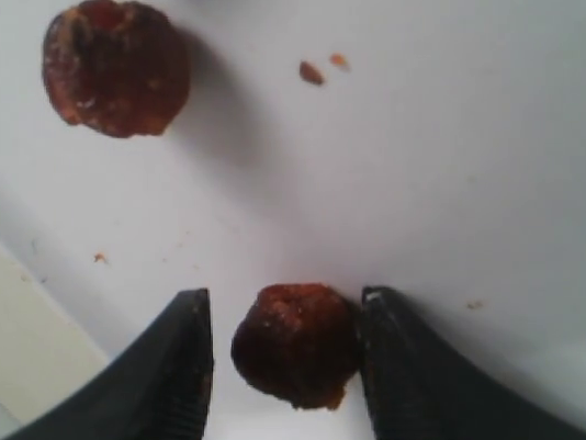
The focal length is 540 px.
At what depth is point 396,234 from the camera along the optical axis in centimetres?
11.3

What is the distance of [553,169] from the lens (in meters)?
0.09

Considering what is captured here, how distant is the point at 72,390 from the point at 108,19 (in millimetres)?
198

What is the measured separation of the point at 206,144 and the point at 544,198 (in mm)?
70

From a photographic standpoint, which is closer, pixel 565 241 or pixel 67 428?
pixel 67 428

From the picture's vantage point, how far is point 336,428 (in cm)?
16.0

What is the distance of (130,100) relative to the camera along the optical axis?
0.318ft

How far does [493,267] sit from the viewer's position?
108 mm

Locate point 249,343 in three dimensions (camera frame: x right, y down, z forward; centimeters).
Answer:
(-1.0, 2.9, 13.0)

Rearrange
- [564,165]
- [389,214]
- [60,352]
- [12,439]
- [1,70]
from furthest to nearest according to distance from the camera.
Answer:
[60,352] > [1,70] > [389,214] > [564,165] > [12,439]

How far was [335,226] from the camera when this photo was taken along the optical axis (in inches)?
4.68

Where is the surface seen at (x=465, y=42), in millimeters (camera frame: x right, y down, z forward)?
(27, -28, 84)

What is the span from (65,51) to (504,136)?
7.6cm

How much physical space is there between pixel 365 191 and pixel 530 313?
0.04 meters

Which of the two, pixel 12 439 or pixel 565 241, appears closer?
pixel 12 439

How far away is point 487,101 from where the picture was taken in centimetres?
8.8

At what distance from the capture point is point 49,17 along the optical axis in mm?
122

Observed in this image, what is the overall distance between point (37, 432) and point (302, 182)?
0.220 ft

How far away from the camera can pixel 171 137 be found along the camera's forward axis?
0.13 metres

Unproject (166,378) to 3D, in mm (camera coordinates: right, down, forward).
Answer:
(-19, 24, 83)

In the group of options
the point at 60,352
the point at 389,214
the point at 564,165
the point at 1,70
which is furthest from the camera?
the point at 60,352

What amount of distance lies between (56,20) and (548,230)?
0.10m

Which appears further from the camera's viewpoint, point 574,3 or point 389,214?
point 389,214
